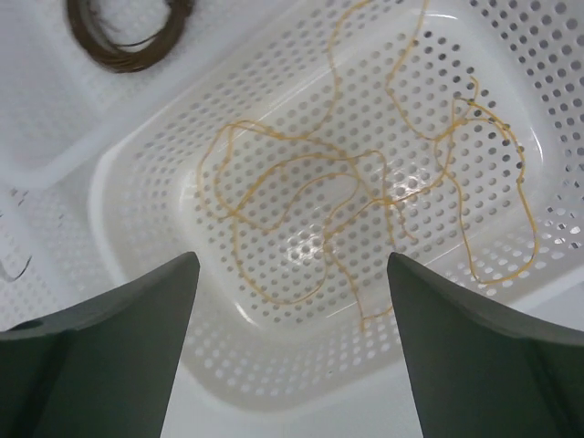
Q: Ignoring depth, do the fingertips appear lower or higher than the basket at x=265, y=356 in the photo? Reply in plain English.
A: In the photo, the fingertips appear higher than the basket at x=265, y=356.
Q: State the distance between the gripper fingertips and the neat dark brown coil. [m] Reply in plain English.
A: It's 0.326 meters.
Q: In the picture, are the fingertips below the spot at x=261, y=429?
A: No.
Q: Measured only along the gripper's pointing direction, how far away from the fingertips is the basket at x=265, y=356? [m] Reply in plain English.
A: 0.028 meters ahead.
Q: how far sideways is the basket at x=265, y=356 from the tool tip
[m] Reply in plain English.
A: It comes to 0.024 meters left.
